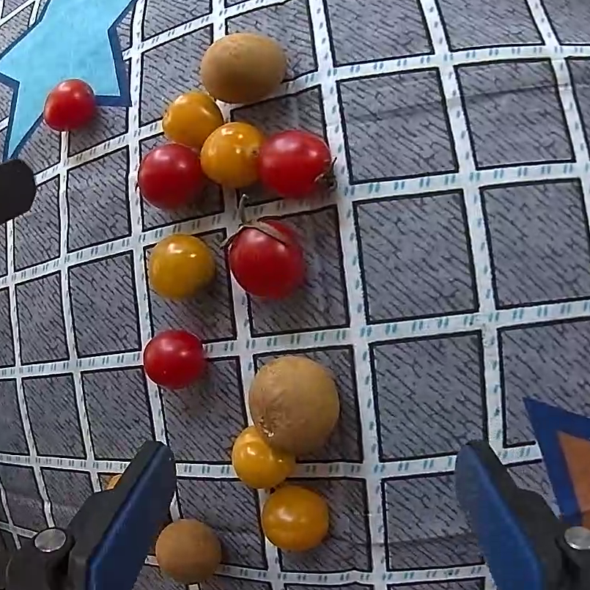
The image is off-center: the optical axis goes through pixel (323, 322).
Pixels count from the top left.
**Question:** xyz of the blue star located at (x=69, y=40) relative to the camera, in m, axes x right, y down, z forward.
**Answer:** (-0.119, -0.142, 0.163)

